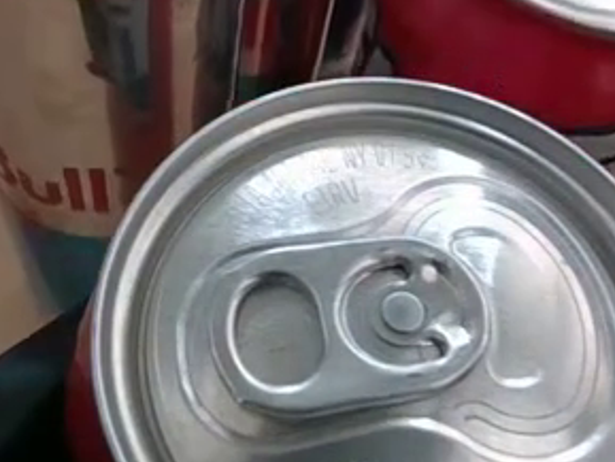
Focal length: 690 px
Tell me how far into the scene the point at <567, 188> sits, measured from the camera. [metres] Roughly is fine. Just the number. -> 0.07
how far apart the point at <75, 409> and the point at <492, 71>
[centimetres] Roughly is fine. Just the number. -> 9
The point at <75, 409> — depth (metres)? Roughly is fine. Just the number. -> 0.07
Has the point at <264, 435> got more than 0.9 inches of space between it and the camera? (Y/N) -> Y
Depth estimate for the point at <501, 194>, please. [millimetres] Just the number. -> 73
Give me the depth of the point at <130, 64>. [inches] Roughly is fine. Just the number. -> 4
